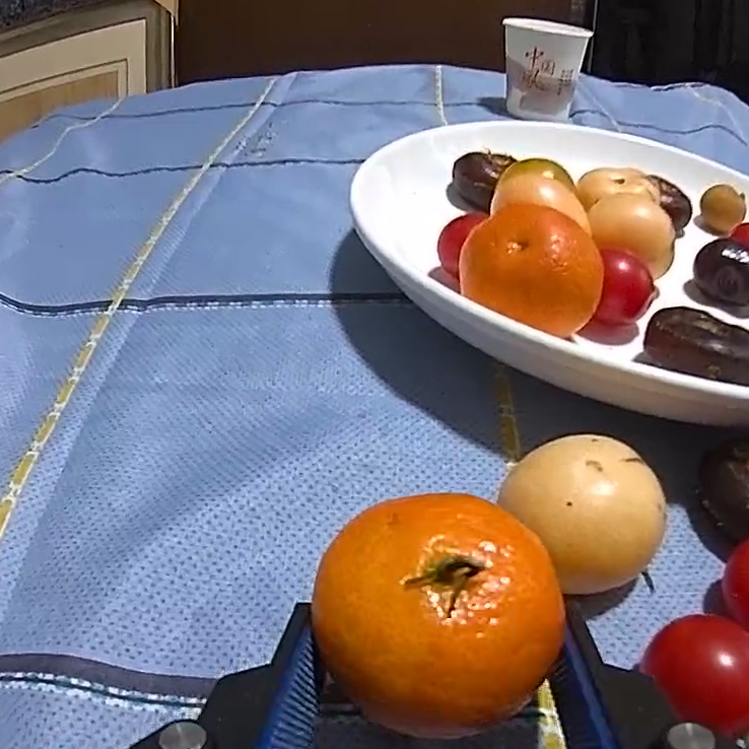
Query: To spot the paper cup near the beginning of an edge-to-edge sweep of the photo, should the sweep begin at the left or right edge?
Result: Right
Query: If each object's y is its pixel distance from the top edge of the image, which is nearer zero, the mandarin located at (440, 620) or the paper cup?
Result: The paper cup
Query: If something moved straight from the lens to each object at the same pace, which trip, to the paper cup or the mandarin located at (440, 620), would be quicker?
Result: The mandarin
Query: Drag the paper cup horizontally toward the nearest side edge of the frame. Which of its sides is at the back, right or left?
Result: Left
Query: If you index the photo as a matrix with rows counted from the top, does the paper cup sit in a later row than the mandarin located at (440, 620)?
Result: No
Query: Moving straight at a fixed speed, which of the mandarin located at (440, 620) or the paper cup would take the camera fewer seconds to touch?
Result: The mandarin
